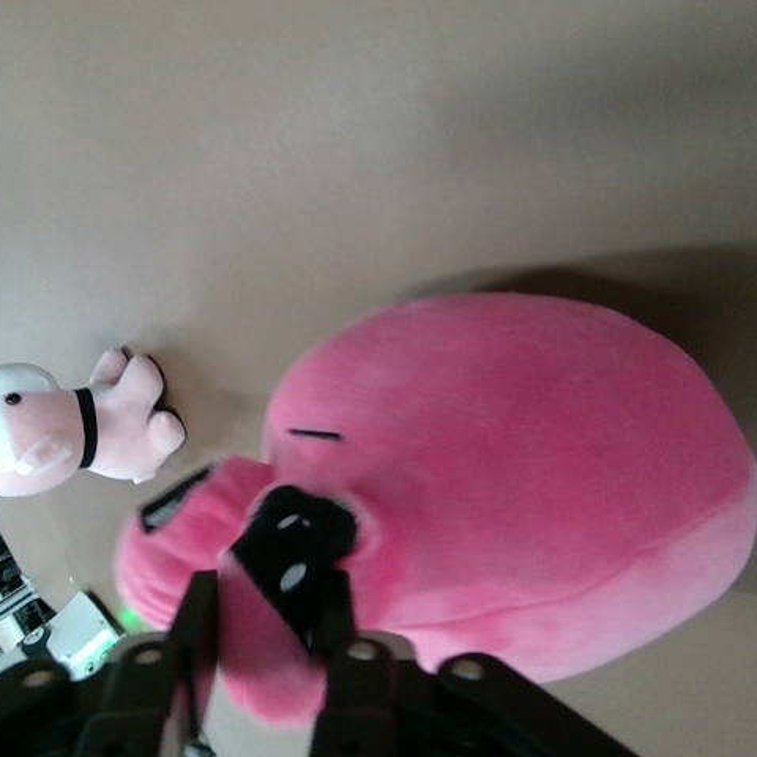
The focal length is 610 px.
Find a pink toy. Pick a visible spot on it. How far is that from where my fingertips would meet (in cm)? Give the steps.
Where the fingertips would meet: pixel (268, 603), depth ≈ 16.4 cm
Pink toy: pixel (527, 480), depth ≈ 17.4 cm
Forward = object depth - fingertip depth = 17.4 - 16.4 = 1.0 cm
Right of the fingertips ≈ 7.3 cm
Down from the fingertips ≈ -3.1 cm
Straight-line distance = √(forward² + right² + down²) = √(1.0² + 7.3² + (-3.1)²) = 8.0 cm
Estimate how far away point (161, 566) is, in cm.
18.5
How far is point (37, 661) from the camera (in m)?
0.112
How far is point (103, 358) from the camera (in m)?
0.585
